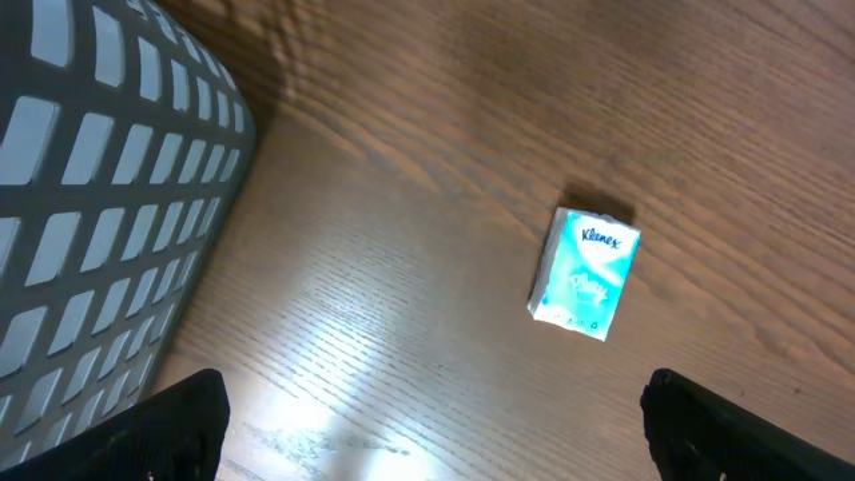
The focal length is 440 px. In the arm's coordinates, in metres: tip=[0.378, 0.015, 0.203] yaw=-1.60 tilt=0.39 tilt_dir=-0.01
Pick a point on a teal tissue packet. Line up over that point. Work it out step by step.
Teal tissue packet: pixel (592, 242)
Where the gripper would land: (432, 267)
Offset right in the picture ≈ 0.100 m
Offset up in the picture ≈ 0.021 m
Picture right, in the arm's axes = (cos(yaw), sin(yaw)) = (cos(-1.60), sin(-1.60)) = (-0.029, -1.000)
Picture up, in the arm's axes = (-sin(yaw), cos(yaw)) = (1.000, -0.029)
Move = offset right × picture right + offset up × picture up = 0.100 × (-0.029, -1.000) + 0.021 × (1.000, -0.029) = (0.018, -0.101) m
New position = tip + move = (0.378, 0.015) + (0.018, -0.101) = (0.396, -0.086) m
Length of the move = √(0.018² + (-0.101)²) = 0.103 m
Lined up to begin with (within 0.02 m)? 0.103 ≥ 0.02, so no
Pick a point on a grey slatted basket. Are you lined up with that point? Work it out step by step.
Grey slatted basket: pixel (128, 127)
Where the gripper would land: (432, 267)
Offset right in the picture ≈ -0.108 m
Offset up in the picture ≈ 0.069 m
Picture right, in the arm's axes = (cos(yaw), sin(yaw)) = (cos(-1.60), sin(-1.60)) = (-0.029, -1.000)
Picture up, in the arm's axes = (-sin(yaw), cos(yaw)) = (1.000, -0.029)
Move = offset right × picture right + offset up × picture up = -0.108 × (-0.029, -1.000) + 0.069 × (1.000, -0.029) = (0.072, 0.106) m
New position = tip + move = (0.378, 0.015) + (0.072, 0.106) = (0.450, 0.121) m
Length of the move = √(0.072² + 0.106²) = 0.128 m
Lined up (within 0.02 m)? 0.128 ≥ 0.02, so no
